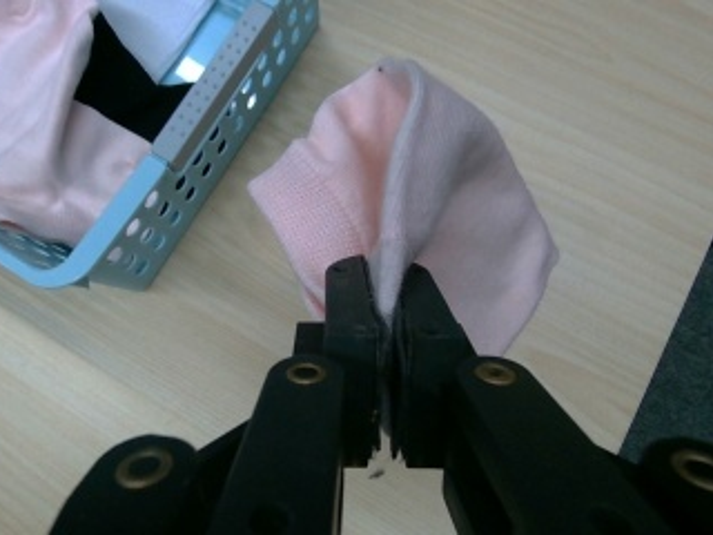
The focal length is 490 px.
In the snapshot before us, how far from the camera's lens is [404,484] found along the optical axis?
0.788ft

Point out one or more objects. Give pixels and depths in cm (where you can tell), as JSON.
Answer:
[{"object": "basket", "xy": [219, 123]}, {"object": "pink sock", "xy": [417, 212], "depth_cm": 10.9}]

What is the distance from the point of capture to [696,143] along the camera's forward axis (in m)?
0.274

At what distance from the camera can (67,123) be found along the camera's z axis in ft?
0.763

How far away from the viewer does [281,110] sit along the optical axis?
279 mm

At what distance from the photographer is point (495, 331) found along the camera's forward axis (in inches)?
6.16

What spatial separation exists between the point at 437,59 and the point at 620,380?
0.659 feet

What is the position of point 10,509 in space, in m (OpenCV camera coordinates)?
(-0.178, 0.125, 0.238)

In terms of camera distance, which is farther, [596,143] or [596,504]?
[596,143]

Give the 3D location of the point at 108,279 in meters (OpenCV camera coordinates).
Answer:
(-0.112, 0.006, 0.213)

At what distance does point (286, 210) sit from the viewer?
139mm

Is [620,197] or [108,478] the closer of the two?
[108,478]

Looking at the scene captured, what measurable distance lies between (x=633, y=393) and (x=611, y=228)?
8.5cm

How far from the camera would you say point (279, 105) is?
0.918 feet

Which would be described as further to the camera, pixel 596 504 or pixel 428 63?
pixel 428 63

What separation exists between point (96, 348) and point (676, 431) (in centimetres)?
97.1

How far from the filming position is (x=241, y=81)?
0.226 metres

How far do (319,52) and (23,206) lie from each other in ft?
0.593
